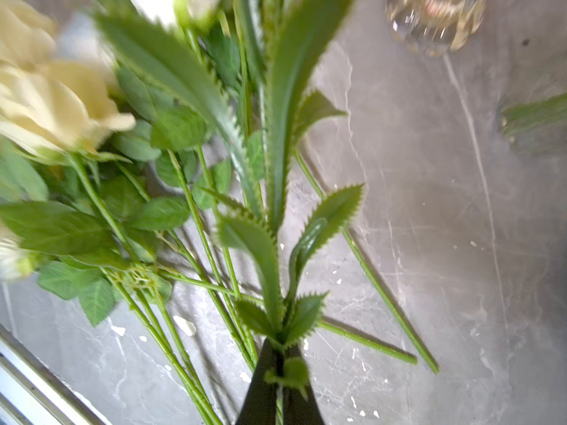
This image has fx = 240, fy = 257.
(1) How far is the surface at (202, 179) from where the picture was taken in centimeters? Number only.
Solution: 23.0
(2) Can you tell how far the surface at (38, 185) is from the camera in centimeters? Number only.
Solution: 18.2
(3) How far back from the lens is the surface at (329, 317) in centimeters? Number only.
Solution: 23.6
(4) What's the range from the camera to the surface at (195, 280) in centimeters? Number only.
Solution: 22.6
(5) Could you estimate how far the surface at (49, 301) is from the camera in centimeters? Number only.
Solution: 24.3
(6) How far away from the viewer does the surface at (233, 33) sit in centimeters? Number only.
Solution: 20.6
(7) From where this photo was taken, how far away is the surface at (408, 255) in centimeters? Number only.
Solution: 23.5
